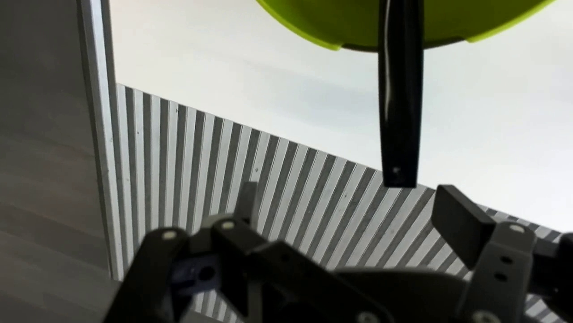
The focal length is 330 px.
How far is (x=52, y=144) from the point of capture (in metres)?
1.491

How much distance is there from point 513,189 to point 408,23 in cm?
22.1

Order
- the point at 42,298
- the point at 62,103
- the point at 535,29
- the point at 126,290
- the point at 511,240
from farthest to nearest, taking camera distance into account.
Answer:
the point at 42,298, the point at 62,103, the point at 535,29, the point at 511,240, the point at 126,290

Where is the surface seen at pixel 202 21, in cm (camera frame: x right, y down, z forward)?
(-7.0, -11.5, 27.2)

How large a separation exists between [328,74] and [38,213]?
211.1 centimetres

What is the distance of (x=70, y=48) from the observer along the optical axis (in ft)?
3.936

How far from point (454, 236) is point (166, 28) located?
0.879 ft

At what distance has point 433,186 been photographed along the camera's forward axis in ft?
1.007

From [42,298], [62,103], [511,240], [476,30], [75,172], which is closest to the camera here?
[511,240]

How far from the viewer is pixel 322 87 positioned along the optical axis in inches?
11.03

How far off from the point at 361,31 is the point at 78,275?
248.3 cm

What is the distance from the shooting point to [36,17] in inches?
45.75

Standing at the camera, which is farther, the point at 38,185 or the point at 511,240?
the point at 38,185

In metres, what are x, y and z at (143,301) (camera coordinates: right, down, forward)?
(-0.035, 0.034, 0.081)

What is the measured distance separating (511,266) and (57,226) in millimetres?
2236

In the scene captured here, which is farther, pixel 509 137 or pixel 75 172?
pixel 75 172

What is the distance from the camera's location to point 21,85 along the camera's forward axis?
134.2 cm

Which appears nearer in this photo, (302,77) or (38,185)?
(302,77)

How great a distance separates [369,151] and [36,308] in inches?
123.47

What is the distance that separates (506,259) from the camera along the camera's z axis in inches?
3.59

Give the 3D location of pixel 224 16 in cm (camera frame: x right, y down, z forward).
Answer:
(-5.1, -11.7, 26.6)

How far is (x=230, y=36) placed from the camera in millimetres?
273

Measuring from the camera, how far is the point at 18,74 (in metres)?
1.313
